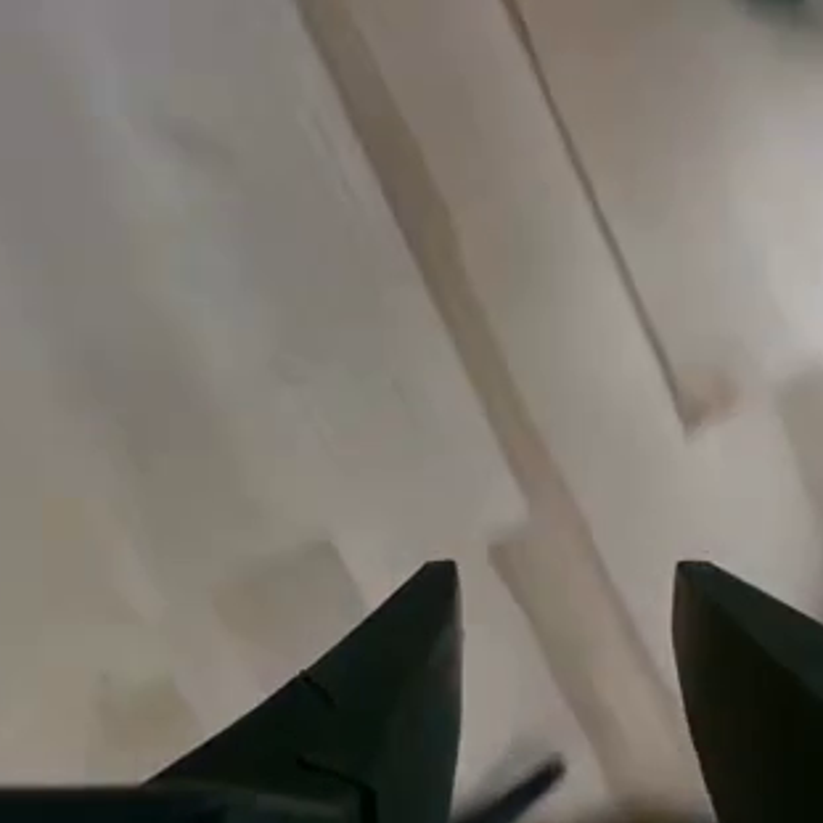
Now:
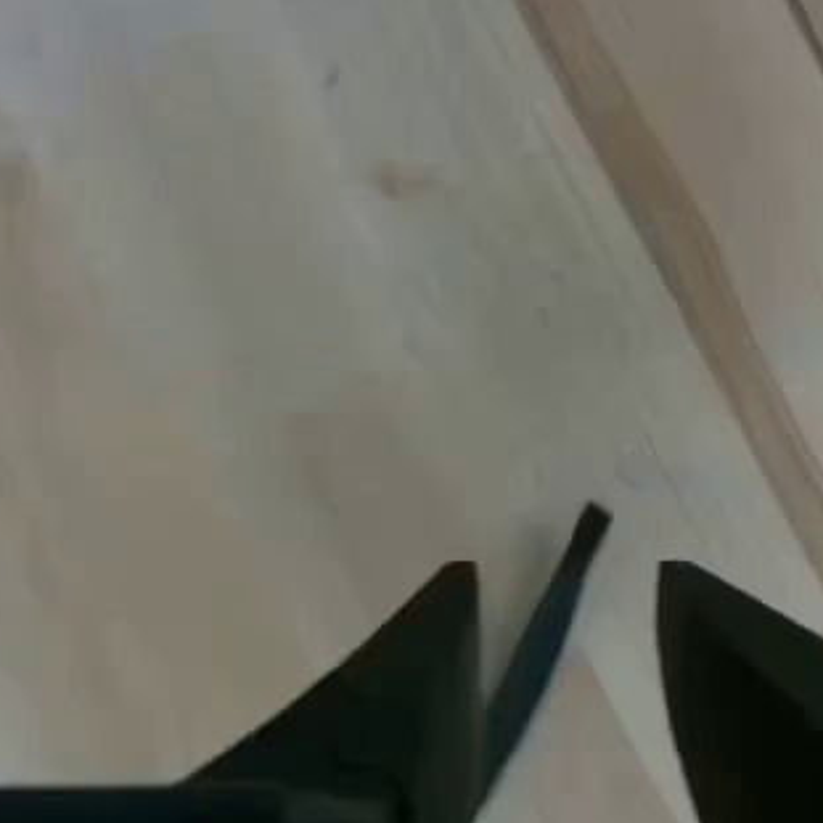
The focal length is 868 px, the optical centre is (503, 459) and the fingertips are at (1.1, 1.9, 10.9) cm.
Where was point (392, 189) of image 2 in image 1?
[179, 148]
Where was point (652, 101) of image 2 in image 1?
[403, 94]
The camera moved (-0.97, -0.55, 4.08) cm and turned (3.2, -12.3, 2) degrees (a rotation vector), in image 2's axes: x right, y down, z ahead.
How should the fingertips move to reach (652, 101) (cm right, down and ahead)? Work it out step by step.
In image 1: (403, 94)
Lens distortion: small
Corrected for the turn = (403, 94) rotated by (-3.2, 12.3, -2) degrees = (579, 151)
Parallax in x = 579 - 652 = -73 px
Pixels from centre = 579 - 503 = 76 px
Depth = (focal length · move right - pixels from centre · move ahead) / parallax = (868 · (-0.97) - 76 · 4.08) / (-73) = (-841.96 - 310.08) / (-73) = -1152.04 / (-73) = 15.8 cm
Right of the camera = (x - centre x) · depth / focal length = (652 - 503) · 15.8 / 868 = 2.7 cm
Down from the camera = (y - centre y) · depth / focal length = (101 - 459) · 15.8 / 868 = -6.5 cm
From the fingertips = (right, down, depth) - fingertips = (2.7, -6.5, 15.8) - (1.1, 1.9, 10.9) = (1.6, -8.4, 4.9) cm
Would the fingertips close on that exact spot? no
